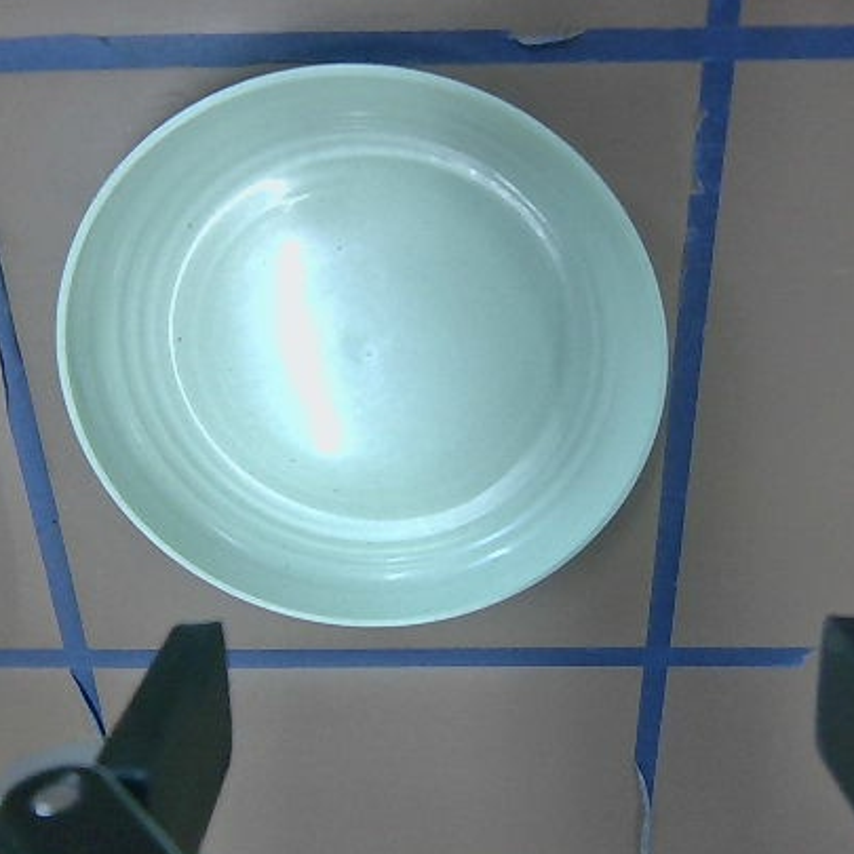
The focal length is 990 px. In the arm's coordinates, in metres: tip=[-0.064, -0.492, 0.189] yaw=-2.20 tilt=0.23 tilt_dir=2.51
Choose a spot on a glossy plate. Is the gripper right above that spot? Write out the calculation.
Glossy plate: pixel (365, 351)
Where the gripper would land: (496, 289)
Error right in the picture ≈ -0.044 m
Error up in the picture ≈ -0.021 m
Picture right, in the arm's axes = (cos(yaw), sin(yaw)) = (cos(-2.20), sin(-2.20)) = (-0.589, -0.808)
Picture up, in the arm's axes = (-sin(yaw), cos(yaw)) = (0.808, -0.589)
Move = error right * picture right + error up * picture up = -0.044 * (-0.589, -0.808) + (-0.021) * (0.808, -0.589) = (0.009, 0.048) m
Target = tip + move = (-0.064, -0.492) + (0.009, 0.048) = (-0.055, -0.444) m
Length of the move = sqrt(0.009^2 + 0.048^2) = 0.049 m
Lined up (within 0.02 m)? 0.049 >= 0.02, so no
